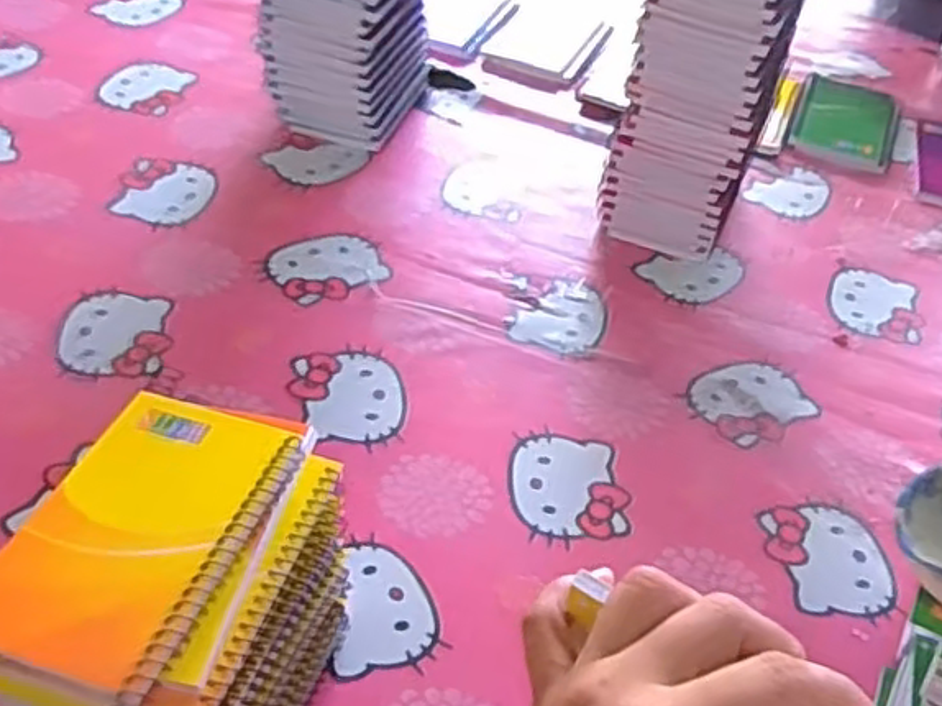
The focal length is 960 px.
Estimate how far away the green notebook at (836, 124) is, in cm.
89.7
